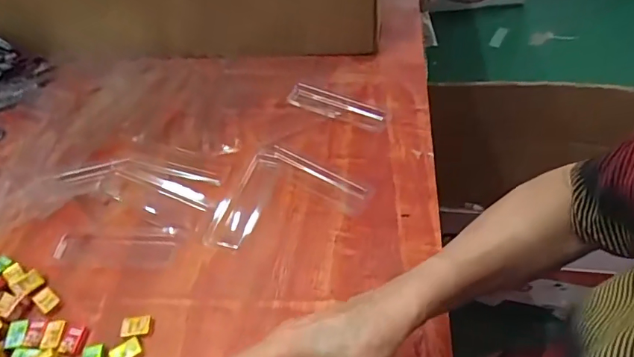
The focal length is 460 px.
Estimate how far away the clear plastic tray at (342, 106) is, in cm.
57.8
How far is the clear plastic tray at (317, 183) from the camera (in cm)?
51.5
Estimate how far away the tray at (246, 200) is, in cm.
50.1
